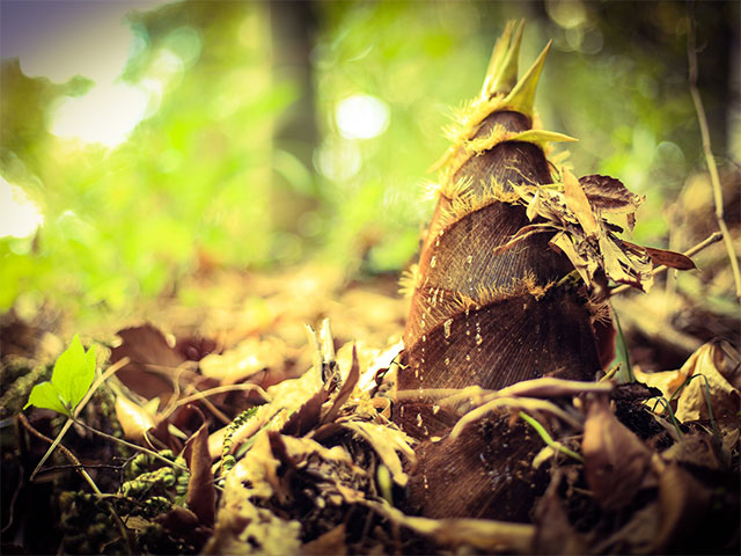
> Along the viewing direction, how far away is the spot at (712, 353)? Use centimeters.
That's 29.2 cm.
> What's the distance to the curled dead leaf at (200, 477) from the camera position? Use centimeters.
Close to 22.9 cm.
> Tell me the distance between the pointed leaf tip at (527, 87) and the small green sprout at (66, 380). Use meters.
Roughly 0.233 m.
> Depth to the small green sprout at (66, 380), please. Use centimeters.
Close to 25.9 cm.
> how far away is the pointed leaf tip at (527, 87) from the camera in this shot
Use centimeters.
Close to 25.0 cm.
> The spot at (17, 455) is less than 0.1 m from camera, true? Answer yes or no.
no
